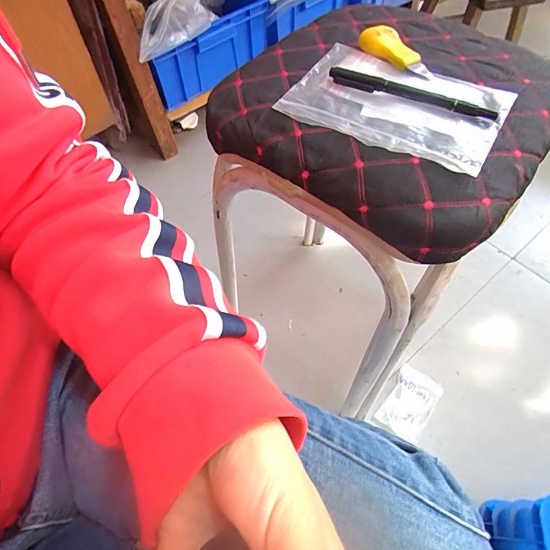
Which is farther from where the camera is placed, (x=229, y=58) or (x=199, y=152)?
(x=199, y=152)

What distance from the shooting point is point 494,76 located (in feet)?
1.077

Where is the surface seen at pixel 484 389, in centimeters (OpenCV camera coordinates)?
(36.8, 20.2, 65.8)

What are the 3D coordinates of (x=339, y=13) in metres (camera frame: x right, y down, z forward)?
(0.070, -0.286, 0.408)

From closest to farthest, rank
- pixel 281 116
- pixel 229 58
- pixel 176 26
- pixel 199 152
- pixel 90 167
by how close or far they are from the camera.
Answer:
pixel 90 167 → pixel 281 116 → pixel 176 26 → pixel 229 58 → pixel 199 152

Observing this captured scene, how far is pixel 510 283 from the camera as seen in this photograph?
0.751m

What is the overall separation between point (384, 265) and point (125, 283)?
207 millimetres

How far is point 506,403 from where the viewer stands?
2.098ft

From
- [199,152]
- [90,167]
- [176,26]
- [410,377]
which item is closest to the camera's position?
[90,167]

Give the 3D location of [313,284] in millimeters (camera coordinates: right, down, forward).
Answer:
(83, 20, 799)

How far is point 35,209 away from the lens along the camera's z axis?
0.222m

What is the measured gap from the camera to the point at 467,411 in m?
0.643

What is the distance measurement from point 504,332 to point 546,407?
138 mm

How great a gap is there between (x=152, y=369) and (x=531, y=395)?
2.330 feet

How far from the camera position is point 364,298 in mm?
741

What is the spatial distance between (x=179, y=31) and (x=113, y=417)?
83.7cm

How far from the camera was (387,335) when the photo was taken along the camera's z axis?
1.207 feet

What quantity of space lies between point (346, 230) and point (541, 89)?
0.721ft

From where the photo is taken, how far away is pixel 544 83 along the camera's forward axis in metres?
0.337

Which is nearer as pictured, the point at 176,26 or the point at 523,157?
the point at 523,157

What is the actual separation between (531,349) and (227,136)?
0.671 meters

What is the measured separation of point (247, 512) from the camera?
0.122 metres

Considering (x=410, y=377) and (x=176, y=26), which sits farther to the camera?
(x=176, y=26)
